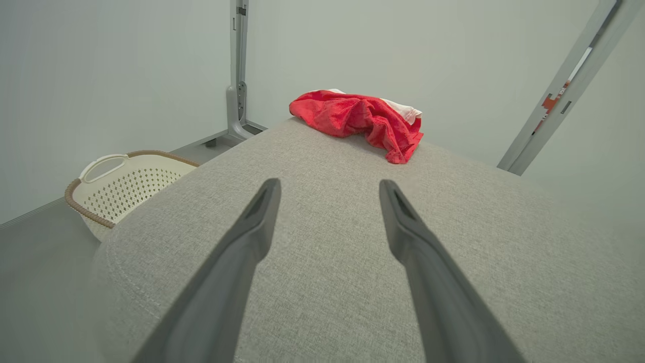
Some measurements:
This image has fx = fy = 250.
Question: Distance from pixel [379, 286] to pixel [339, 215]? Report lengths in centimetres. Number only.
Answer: 8.4

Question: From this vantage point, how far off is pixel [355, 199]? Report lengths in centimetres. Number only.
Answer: 29.7

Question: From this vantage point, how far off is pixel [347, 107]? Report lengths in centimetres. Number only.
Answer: 41.7

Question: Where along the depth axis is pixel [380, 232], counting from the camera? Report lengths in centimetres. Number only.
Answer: 26.1

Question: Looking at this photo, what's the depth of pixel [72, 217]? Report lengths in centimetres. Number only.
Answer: 61.2

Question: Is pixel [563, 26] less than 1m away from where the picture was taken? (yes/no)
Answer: yes

